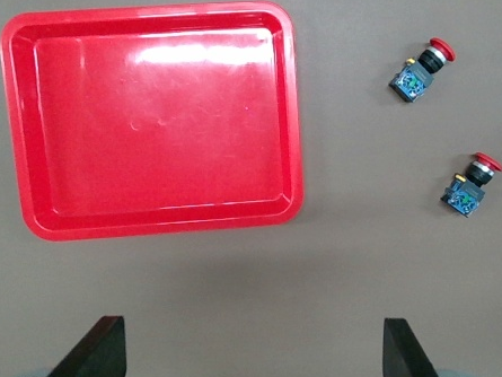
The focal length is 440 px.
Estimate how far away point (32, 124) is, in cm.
51.2
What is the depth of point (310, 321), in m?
0.576
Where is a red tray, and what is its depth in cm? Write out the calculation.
Pixel: (156, 122)
Edges: (11, 129), (297, 109)
Apparent size = √((297 - 11)² + (129 - 109)²) = 287 px
Real size ≈ 33.0 cm
Depth = focal length × real size / apparent size = 440 × 33.0 / 287 = 50.6 cm
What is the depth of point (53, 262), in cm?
54.6
